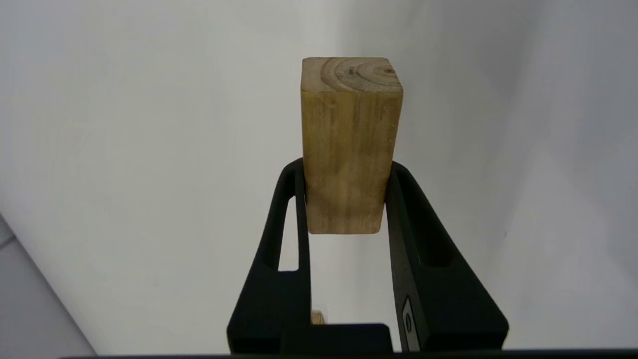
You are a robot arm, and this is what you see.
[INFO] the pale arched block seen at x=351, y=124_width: 3 centimeters.
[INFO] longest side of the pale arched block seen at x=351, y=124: 6 centimeters.
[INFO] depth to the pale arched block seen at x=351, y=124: 10 centimeters.
